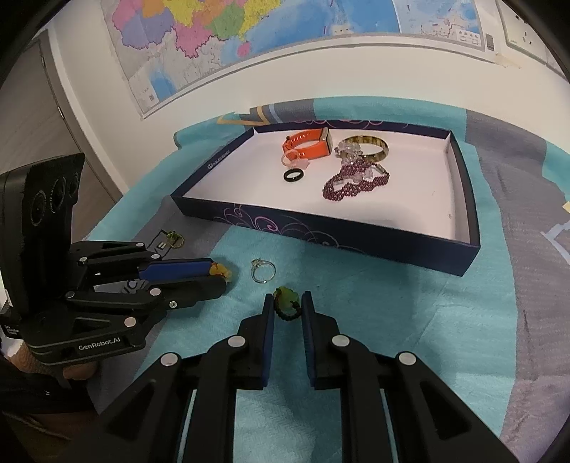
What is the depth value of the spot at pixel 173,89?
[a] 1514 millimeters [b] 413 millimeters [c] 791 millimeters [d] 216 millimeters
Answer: b
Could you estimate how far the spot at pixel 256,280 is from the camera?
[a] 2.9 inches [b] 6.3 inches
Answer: b
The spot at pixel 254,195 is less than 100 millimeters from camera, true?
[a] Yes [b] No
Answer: b
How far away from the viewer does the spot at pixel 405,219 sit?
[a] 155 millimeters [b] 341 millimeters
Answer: a
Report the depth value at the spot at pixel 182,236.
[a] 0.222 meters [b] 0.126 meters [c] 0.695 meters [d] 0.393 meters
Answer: a
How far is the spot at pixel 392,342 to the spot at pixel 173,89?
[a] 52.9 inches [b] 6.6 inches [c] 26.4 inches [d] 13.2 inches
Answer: c
